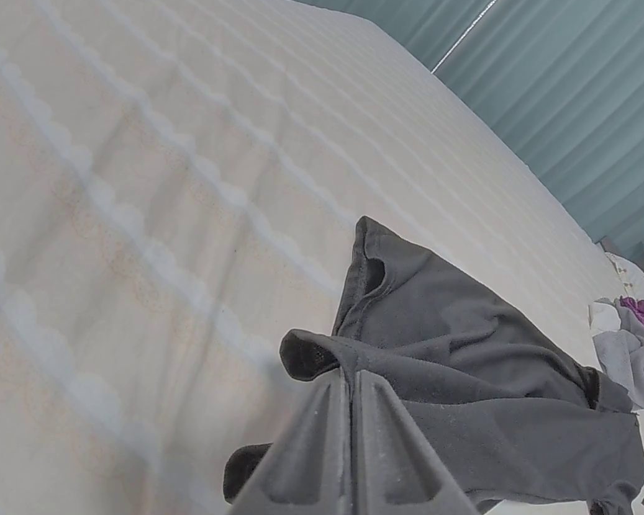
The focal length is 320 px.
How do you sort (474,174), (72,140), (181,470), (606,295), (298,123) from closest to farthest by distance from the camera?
(181,470) → (72,140) → (298,123) → (474,174) → (606,295)

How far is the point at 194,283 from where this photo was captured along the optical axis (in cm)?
18.3

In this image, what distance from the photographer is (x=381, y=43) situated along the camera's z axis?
2.999 ft

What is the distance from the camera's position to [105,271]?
0.515 ft

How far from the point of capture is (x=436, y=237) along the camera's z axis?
359 millimetres

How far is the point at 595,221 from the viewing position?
1376mm

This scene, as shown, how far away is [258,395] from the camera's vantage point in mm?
171

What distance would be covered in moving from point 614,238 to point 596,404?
5.430 ft

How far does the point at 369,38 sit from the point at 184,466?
1.09 m

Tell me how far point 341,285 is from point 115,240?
155 millimetres

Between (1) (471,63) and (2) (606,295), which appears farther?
(1) (471,63)

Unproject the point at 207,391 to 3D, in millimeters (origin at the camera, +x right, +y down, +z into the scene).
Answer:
(-59, 69, 158)

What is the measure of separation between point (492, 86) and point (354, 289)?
1.53m

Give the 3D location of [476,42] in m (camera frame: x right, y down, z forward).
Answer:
(0.710, -0.992, 1.187)

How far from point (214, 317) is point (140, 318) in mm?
41

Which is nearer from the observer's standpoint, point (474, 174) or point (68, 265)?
point (68, 265)

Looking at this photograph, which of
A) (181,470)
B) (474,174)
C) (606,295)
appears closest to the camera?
(181,470)

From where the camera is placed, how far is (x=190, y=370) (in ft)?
0.52

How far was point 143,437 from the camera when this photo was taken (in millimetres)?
130

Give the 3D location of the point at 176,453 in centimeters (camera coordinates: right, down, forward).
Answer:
(-6.8, 9.2, 13.4)

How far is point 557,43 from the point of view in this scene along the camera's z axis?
1017 millimetres

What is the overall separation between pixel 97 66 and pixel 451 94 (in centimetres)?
120.1

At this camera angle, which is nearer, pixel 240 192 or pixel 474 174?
pixel 240 192
